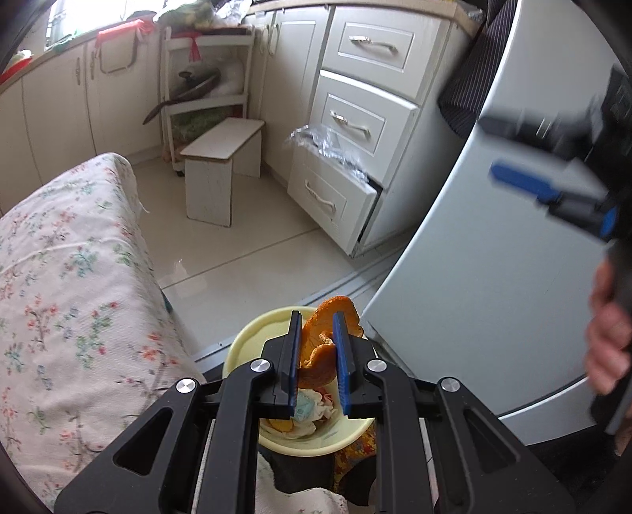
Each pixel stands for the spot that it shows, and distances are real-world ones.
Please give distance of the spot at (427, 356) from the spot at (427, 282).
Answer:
16.0cm.
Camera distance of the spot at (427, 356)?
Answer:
41.3cm.
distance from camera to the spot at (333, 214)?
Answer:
66.7cm.
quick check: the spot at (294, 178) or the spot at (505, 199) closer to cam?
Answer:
The spot at (505, 199).
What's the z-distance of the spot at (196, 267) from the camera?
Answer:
65.2cm.
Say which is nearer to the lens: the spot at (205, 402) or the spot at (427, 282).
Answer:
The spot at (205, 402).
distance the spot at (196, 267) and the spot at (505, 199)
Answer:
72.1cm.
